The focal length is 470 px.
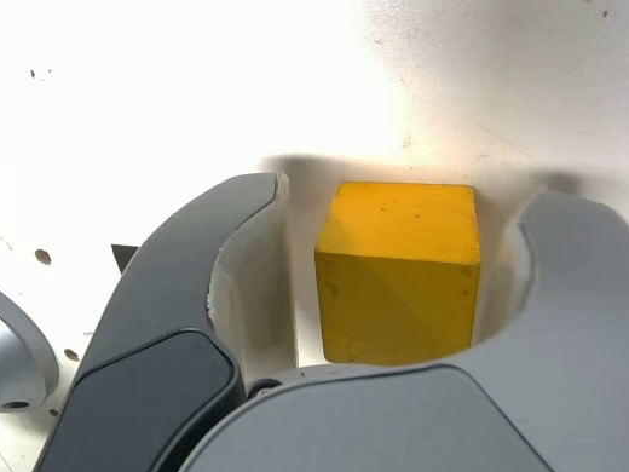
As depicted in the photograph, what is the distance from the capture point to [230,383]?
6.7 cm

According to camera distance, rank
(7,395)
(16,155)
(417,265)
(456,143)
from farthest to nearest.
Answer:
(7,395) → (16,155) → (456,143) → (417,265)

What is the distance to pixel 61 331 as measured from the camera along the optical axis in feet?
0.78

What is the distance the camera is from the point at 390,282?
0.387ft

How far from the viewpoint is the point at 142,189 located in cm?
17.5

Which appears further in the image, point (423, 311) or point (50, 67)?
point (50, 67)

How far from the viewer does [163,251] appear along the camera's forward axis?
0.09 m

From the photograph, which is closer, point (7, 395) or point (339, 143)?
point (339, 143)

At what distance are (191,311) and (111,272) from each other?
0.476 feet

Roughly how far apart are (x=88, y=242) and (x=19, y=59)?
7.7 cm

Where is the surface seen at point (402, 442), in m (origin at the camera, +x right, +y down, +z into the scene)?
(0.010, 0.024, 0.055)

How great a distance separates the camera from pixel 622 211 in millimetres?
139

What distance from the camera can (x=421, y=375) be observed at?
6.2 centimetres

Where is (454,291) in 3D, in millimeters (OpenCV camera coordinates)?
(33, 13, 115)

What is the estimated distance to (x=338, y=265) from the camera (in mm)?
119

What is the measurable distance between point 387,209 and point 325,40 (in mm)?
50

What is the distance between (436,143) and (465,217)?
2.6 centimetres

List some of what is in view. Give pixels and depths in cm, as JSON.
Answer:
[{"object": "yellow cube", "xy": [399, 277], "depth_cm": 11.7}]
